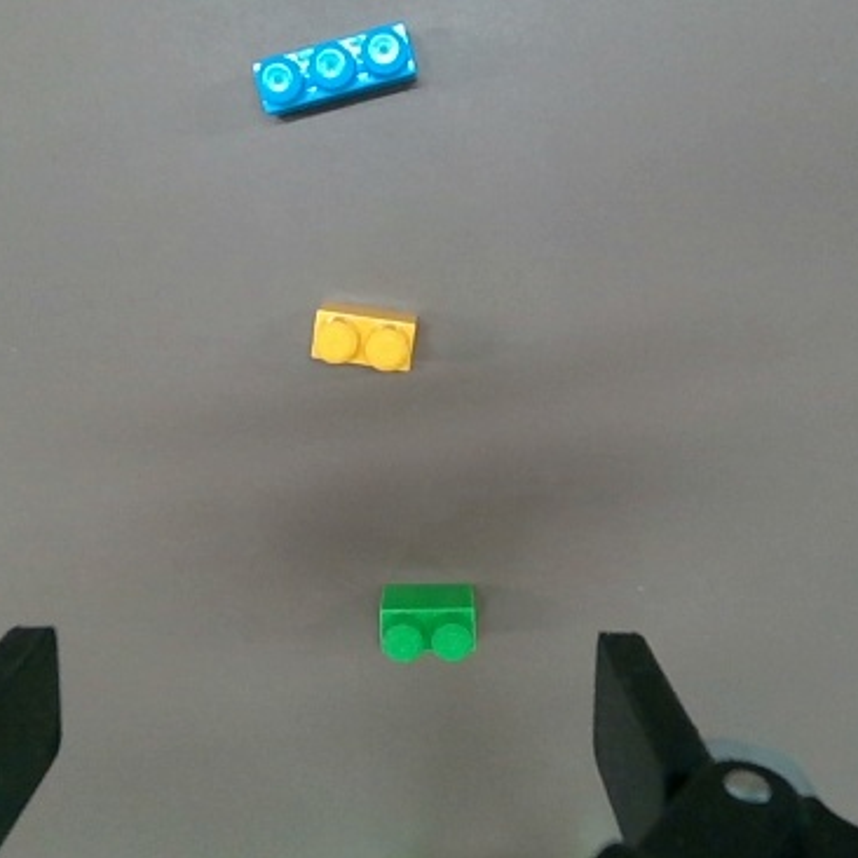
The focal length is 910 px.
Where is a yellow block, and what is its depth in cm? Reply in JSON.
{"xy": [364, 338], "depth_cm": 56.4}
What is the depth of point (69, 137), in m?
0.586
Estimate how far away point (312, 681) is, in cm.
64.5
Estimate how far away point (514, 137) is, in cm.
57.9
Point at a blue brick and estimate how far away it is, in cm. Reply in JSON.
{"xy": [334, 71], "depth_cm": 53.4}
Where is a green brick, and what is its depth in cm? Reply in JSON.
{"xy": [430, 622], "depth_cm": 59.5}
